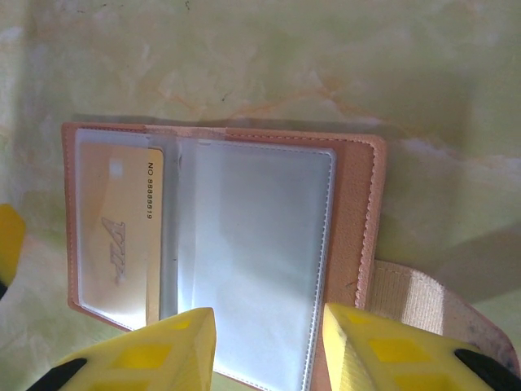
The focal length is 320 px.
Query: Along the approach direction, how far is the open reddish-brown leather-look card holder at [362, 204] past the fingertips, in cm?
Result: 2.8 cm
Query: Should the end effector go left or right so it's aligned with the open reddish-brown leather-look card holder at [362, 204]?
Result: right
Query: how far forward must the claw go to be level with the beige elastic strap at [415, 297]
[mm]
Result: 12 mm
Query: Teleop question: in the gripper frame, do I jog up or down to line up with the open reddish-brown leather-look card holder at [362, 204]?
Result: up
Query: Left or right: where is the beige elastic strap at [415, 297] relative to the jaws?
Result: right
